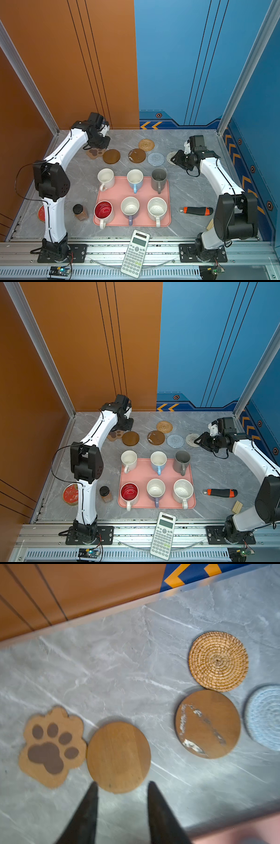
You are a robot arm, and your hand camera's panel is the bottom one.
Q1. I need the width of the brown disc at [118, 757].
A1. Something like 10.9 centimeters.

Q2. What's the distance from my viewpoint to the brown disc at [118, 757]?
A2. 26.4 centimeters, roughly.

